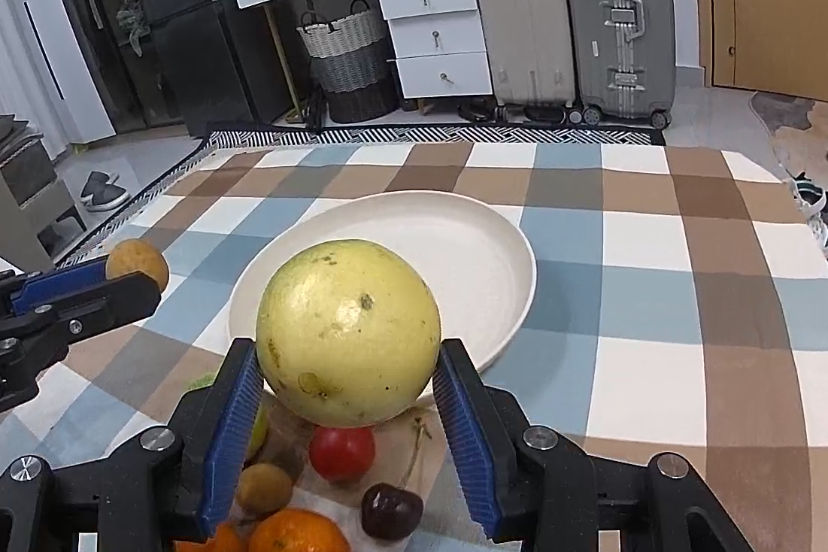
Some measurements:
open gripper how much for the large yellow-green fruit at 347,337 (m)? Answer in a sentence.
The large yellow-green fruit at 347,337 is approximately 0.043 metres in width.
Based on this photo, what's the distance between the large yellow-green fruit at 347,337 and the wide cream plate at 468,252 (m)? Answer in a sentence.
Measured in 3D, the distance from the large yellow-green fruit at 347,337 to the wide cream plate at 468,252 is 0.234 metres.
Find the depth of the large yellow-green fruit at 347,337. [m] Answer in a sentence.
The photo places the large yellow-green fruit at 347,337 at a depth of 0.095 metres.
